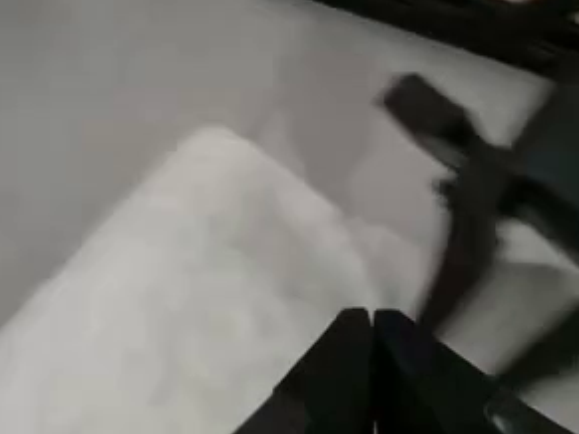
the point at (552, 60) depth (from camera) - 49 centimeters
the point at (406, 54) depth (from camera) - 49 centimeters
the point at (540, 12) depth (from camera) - 48 centimeters
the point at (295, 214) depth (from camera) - 36 centimeters
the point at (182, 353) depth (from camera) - 29 centimeters
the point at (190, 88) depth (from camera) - 44 centimeters
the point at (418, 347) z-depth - 9 centimeters
